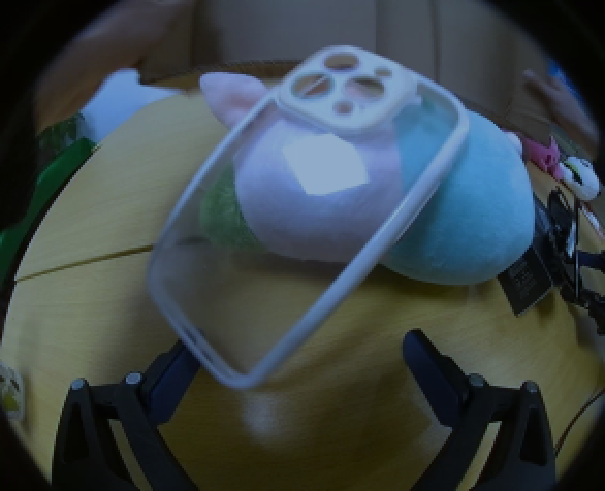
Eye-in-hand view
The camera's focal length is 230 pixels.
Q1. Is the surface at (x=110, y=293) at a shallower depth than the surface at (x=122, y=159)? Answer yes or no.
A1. Yes.

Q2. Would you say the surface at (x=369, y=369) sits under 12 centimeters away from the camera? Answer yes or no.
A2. Yes.

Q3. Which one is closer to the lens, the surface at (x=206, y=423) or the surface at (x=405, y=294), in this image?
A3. The surface at (x=206, y=423).

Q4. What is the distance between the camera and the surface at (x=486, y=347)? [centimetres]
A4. Roughly 9.6 centimeters.

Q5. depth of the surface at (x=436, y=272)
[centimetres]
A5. Roughly 9.4 centimeters.

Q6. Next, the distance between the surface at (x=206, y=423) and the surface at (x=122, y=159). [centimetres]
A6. Roughly 35.6 centimeters.

